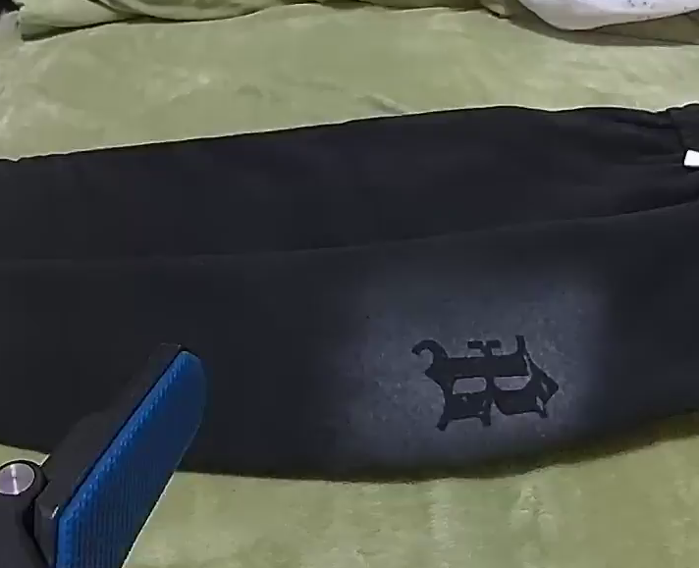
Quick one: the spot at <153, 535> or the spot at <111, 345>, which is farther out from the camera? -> The spot at <111, 345>
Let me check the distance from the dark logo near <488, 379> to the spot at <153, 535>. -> ~19.3 centimetres
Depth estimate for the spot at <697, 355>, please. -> ~29.1 centimetres
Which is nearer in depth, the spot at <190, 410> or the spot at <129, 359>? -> The spot at <190, 410>
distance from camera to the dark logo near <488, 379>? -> ~30.5 centimetres
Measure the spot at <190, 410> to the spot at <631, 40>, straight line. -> ~68.4 centimetres
